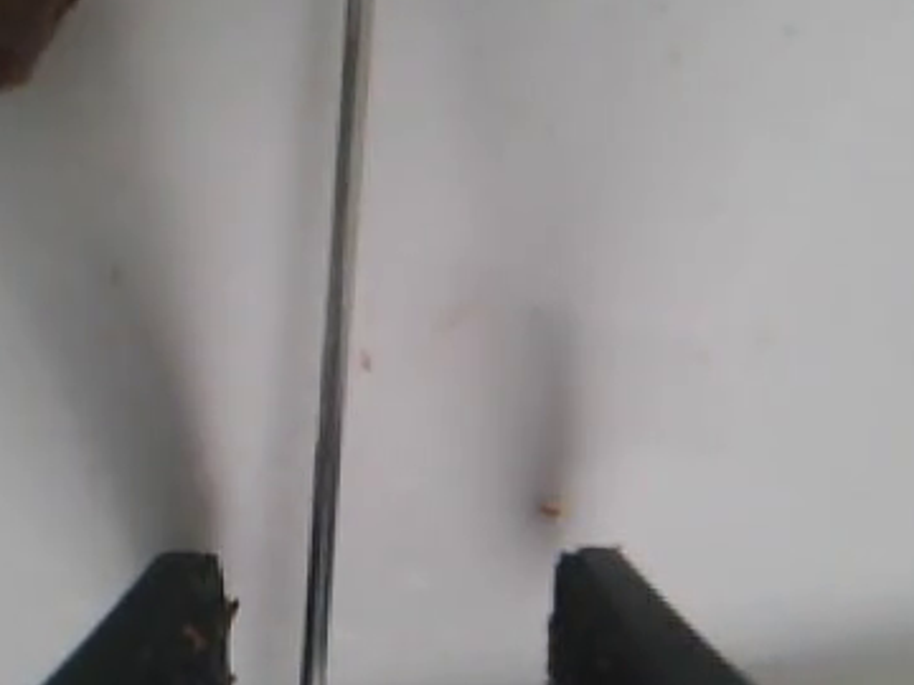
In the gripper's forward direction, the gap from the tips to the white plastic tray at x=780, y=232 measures 0.9 in.
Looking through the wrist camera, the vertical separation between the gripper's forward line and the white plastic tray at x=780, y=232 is 1.3 in up.
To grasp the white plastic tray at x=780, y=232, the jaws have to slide right.
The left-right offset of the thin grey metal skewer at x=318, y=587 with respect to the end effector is 0.3 in to the left.
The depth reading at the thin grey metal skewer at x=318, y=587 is 5.1 in.
